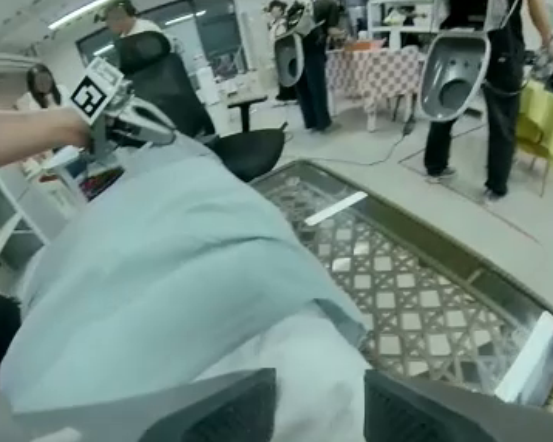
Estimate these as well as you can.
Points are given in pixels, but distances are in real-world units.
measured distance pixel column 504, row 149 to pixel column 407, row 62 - 143 centimeters.
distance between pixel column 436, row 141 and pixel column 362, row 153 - 68 centimeters.
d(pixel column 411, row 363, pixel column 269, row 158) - 104 centimeters.
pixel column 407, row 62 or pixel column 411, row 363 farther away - Pixel column 407, row 62.
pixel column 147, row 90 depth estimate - 105 centimeters.
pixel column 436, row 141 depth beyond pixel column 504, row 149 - 35 centimeters.
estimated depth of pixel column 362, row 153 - 193 centimeters.
